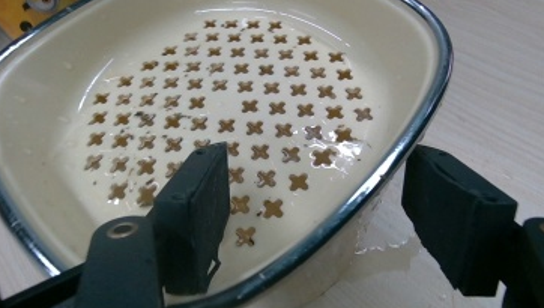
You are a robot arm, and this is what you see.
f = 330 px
What's the depth to the spot at pixel column 475, row 116? I need it in cm. No need to be exact.
24 centimetres.

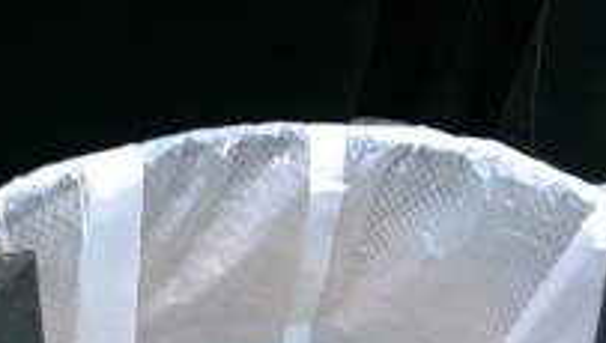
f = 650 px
What's the depth to the spot at pixel column 511, row 85? I need it in cm. No need to be exact.
170 centimetres.

